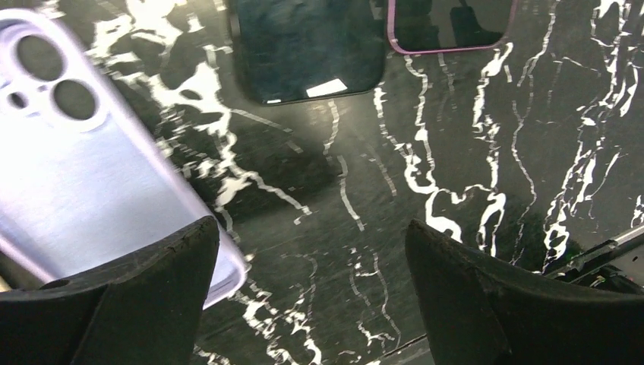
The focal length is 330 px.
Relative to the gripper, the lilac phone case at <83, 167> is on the left.
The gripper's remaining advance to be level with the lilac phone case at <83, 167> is 15 mm.
